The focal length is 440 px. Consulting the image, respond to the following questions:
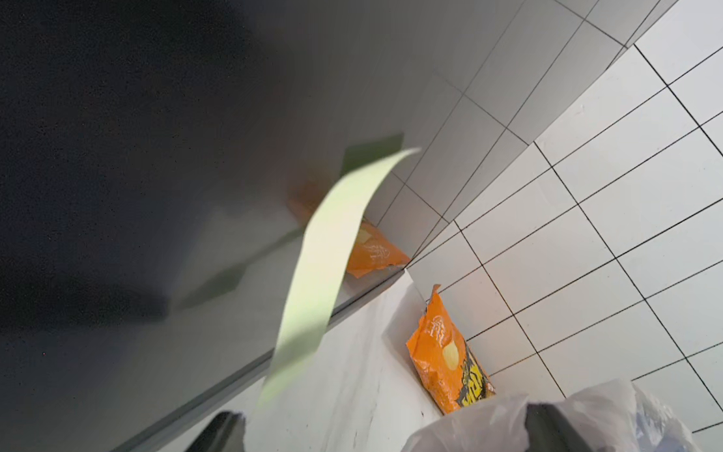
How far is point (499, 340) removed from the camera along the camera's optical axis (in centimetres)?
69.1

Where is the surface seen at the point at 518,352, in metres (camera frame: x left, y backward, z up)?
(-0.236, -0.681, -0.173)

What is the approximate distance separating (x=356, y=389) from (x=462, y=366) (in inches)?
7.81

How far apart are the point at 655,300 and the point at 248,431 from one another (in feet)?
1.695

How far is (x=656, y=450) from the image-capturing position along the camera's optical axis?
0.729 ft

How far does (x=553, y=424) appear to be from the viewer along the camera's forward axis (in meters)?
0.088

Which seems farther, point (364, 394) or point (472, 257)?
point (472, 257)

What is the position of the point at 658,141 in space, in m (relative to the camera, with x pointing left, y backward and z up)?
(-0.372, -0.540, 0.101)

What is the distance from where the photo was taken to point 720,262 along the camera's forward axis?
0.538m

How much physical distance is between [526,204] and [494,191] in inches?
1.87

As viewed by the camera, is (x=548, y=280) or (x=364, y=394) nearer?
(x=364, y=394)

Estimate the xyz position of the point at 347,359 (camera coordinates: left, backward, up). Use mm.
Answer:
(15, -507, -136)

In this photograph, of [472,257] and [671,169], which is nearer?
[671,169]

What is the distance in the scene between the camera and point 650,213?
561 mm

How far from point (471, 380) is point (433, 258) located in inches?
6.82

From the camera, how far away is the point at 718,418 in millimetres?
572

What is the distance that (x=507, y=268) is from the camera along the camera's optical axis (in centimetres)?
66.3

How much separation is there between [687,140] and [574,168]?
0.129 m

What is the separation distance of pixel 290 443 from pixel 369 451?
0.326 ft

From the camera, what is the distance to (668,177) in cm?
54.4

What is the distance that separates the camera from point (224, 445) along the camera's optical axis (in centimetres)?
8.6
